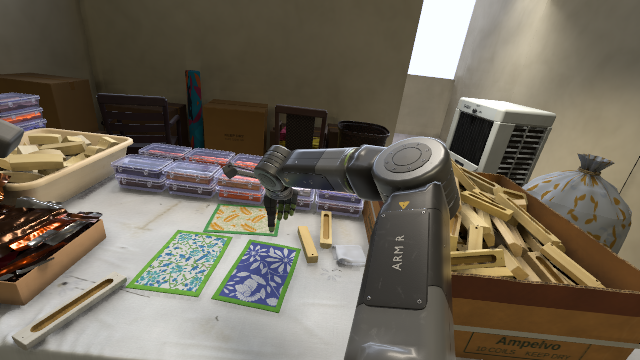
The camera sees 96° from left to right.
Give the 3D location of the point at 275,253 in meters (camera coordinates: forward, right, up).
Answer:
(0.818, -0.126, -0.209)

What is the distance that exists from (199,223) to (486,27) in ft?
16.951

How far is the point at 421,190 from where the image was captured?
0.314 metres

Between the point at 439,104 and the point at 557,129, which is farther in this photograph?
the point at 439,104

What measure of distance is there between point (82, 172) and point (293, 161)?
87.4 centimetres

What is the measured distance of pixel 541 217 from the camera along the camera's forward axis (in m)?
0.832

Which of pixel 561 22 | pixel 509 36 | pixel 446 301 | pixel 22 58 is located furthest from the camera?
pixel 509 36

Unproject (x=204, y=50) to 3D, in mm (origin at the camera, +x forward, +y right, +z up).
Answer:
(3404, -1366, 1531)

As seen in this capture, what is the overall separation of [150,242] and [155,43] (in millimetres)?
3462

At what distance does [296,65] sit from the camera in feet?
11.294

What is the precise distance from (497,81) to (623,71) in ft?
5.688

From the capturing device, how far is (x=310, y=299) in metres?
0.683

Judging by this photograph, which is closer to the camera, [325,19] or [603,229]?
[603,229]

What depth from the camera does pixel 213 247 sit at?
811 millimetres

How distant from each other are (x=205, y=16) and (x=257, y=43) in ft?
2.073

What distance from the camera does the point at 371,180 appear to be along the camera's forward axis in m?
0.400

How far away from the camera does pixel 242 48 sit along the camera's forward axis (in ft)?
11.102

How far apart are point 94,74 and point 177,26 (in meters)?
1.255

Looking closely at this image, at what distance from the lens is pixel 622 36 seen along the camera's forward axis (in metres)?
2.329

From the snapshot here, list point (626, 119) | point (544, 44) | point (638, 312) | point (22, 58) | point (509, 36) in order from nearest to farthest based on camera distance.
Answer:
point (638, 312), point (626, 119), point (22, 58), point (544, 44), point (509, 36)

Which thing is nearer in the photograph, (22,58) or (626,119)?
(626,119)

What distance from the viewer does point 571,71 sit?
109.31 inches

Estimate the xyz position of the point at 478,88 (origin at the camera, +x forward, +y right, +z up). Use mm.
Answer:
(4421, 2434, 1405)
